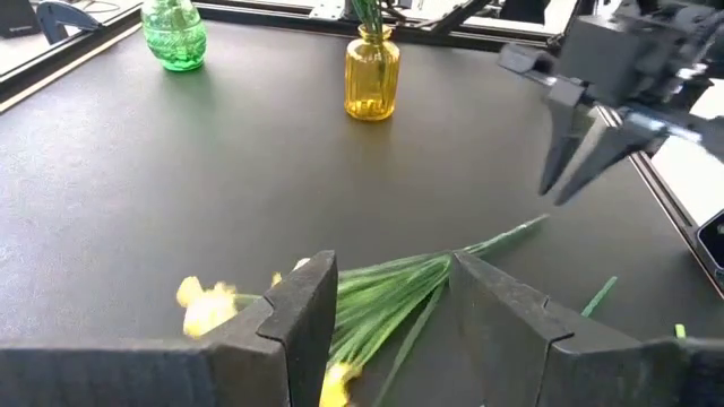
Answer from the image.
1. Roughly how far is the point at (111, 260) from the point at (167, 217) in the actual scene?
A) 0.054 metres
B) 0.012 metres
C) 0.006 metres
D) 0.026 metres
A
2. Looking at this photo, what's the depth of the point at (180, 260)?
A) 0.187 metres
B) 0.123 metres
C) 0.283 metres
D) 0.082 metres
C
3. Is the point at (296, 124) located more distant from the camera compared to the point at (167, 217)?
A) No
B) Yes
B
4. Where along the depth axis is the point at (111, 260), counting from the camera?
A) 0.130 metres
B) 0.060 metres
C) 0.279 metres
C
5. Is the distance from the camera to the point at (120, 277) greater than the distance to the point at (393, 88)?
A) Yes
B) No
B
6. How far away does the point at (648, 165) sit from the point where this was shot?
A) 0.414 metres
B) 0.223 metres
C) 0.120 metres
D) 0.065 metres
A
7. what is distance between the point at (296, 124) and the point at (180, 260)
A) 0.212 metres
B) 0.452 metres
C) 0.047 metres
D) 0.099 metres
A
